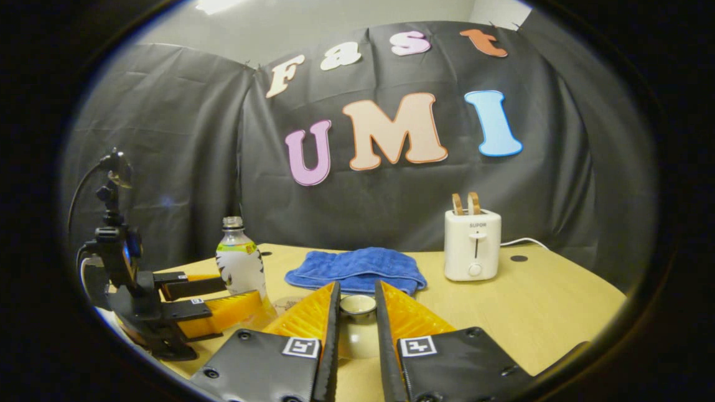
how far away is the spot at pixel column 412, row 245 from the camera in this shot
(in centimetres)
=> About 71.7 centimetres
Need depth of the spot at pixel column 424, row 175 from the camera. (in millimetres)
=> About 683 millimetres
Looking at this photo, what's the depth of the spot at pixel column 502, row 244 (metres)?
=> About 0.536 metres
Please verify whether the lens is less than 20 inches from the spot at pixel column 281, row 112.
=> No
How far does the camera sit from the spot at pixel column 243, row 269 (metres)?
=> About 0.198 metres
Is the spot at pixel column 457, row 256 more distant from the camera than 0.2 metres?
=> Yes
